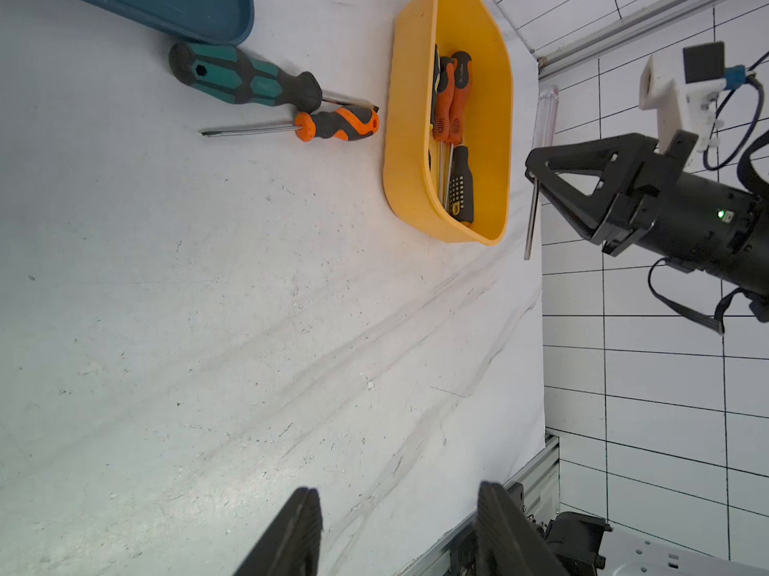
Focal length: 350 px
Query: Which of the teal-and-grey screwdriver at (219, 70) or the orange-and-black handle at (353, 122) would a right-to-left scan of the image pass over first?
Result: The orange-and-black handle.
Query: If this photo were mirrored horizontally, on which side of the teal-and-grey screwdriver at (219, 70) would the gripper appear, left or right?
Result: Left.
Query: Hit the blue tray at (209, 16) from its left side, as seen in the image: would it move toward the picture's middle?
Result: Yes.
